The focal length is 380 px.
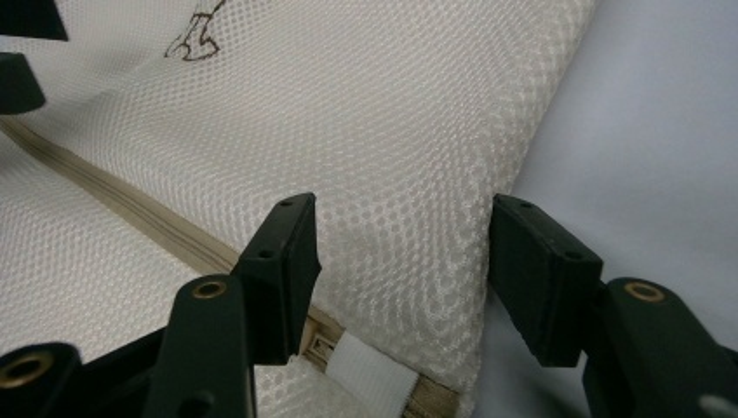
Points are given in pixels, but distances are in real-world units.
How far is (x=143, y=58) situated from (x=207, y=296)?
0.720 feet

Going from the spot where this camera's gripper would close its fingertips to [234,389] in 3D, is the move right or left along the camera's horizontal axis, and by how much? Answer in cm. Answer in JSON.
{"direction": "left", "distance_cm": 2.6}

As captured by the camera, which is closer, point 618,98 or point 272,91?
point 618,98

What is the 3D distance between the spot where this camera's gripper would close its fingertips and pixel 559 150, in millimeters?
56

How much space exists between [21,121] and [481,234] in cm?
27.1

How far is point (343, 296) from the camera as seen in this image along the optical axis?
0.315 ft

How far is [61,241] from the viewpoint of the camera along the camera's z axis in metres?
0.165

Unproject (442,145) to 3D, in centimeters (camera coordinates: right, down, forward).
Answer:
(2.2, -1.9, 11.4)

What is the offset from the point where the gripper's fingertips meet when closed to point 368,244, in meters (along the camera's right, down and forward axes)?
(-0.009, 0.003, -0.012)

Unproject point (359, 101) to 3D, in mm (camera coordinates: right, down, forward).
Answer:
(-3, -42, 149)

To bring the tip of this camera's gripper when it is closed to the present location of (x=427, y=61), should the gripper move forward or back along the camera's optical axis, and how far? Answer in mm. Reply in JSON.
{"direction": "forward", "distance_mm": 29}

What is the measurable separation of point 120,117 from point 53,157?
4.3cm

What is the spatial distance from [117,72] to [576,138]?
0.802ft

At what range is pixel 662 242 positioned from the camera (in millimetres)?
97

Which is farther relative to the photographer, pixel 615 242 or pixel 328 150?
pixel 328 150

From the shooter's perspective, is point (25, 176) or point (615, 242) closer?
point (615, 242)

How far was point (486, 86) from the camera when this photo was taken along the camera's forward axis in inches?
4.68

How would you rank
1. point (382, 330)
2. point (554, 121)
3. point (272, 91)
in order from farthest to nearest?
point (272, 91)
point (554, 121)
point (382, 330)

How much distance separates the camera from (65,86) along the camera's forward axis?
8.97 inches

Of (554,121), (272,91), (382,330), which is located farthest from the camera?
(272,91)

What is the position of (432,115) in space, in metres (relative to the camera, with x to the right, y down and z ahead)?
(0.021, -0.031, 0.126)

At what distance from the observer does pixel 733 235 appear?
9.3 cm

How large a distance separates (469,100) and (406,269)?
0.060 m

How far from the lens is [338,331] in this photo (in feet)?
0.305

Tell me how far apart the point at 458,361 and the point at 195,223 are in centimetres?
10.2

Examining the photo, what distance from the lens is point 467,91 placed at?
0.123m

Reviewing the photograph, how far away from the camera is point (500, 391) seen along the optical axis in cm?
8.9
